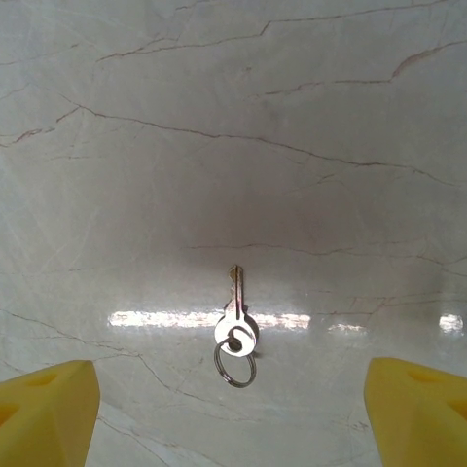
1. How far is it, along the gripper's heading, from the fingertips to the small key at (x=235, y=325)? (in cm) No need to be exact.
About 3 centimeters along the axis.
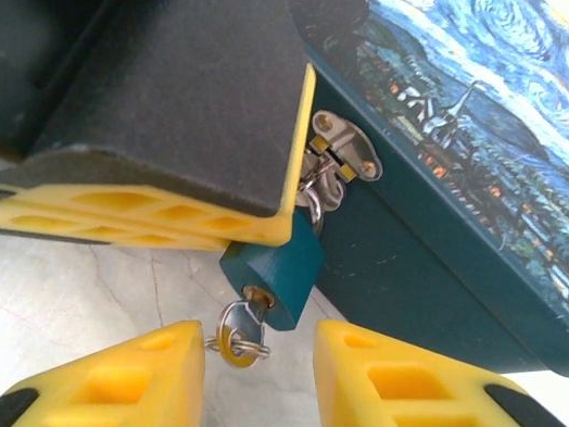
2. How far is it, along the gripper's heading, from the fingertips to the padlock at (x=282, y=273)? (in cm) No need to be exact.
About 1 centimeter along the axis.
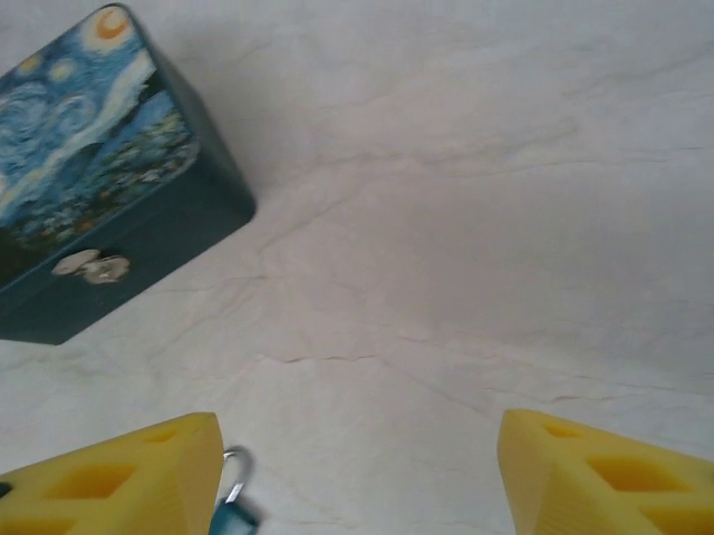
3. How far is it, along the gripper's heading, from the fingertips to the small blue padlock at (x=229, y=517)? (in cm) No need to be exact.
About 8 centimeters along the axis.
